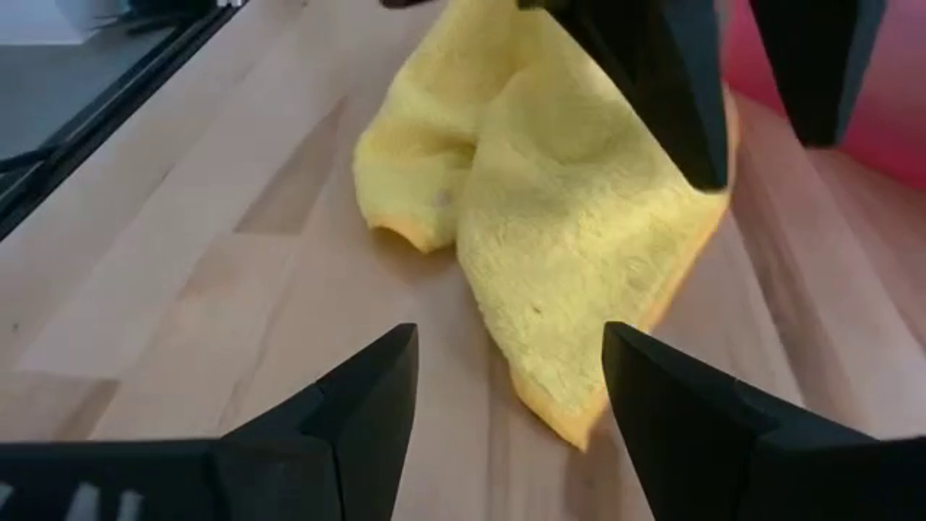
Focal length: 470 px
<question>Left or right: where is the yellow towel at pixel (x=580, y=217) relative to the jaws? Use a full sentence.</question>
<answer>From the hand's current position, the yellow towel at pixel (x=580, y=217) is to the right.</answer>
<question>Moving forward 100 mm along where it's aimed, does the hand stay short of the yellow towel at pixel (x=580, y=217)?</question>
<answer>No</answer>
